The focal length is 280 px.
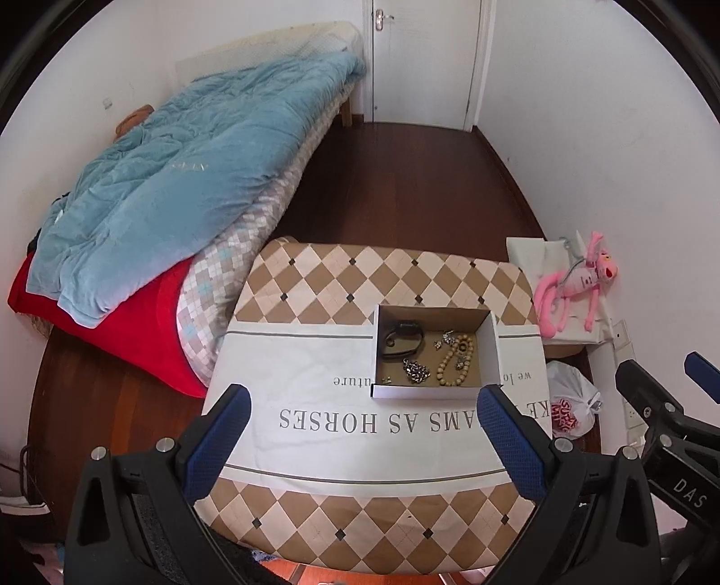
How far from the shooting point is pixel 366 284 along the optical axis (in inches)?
19.79

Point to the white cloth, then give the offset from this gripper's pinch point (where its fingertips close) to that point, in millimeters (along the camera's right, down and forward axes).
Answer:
(315,378), offset (-70, 77, 279)

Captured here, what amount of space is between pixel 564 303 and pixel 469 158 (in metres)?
1.35

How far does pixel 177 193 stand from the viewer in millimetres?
430

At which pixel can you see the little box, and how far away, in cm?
[488,356], 37.8 cm

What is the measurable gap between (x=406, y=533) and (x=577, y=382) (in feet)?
2.38

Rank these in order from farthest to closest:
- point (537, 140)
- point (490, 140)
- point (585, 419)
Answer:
point (490, 140)
point (537, 140)
point (585, 419)

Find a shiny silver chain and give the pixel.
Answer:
[416,371]

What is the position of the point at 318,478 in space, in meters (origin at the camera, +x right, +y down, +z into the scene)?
(-0.060, 0.239, 0.328)

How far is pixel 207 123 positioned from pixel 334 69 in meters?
0.73

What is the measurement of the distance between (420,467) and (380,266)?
0.36m

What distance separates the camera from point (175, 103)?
3.661ft

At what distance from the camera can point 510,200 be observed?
1.39 meters

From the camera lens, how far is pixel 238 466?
32.9 centimetres

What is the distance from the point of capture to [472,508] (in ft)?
0.96

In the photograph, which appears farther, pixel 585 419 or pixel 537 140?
pixel 537 140

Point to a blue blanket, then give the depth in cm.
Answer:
[180, 180], 43.9 cm

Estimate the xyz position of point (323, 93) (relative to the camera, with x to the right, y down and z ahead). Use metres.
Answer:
(-0.159, -0.892, 0.900)

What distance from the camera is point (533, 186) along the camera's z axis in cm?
115.7

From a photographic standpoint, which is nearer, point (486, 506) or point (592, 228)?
point (486, 506)

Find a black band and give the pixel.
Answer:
(403,342)

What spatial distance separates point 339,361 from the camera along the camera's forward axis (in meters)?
0.42

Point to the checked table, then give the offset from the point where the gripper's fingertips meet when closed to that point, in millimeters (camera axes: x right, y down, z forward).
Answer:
[342,279], offset (-35, -83, 378)
